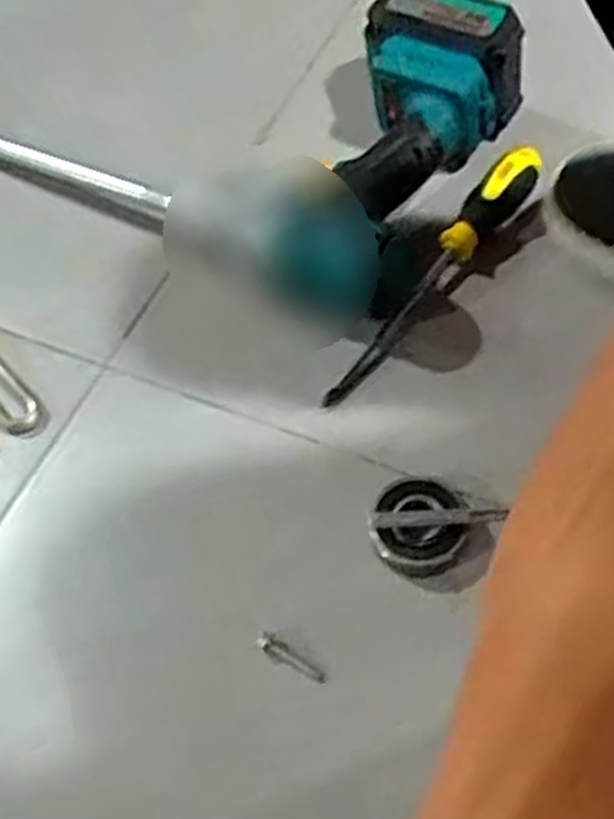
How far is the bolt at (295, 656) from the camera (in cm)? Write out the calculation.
Endpoints: (257, 637), (327, 681)
Real size ≈ 4.6 cm
Size in pixels = sqrt((327 - 257)^2 + (681 - 637)^2) = 83 px
Focal length ≈ 920 px
Distance from the camera = focal length * real size / size in pixels = 920 * 4.6 / 83 = 51.0 cm
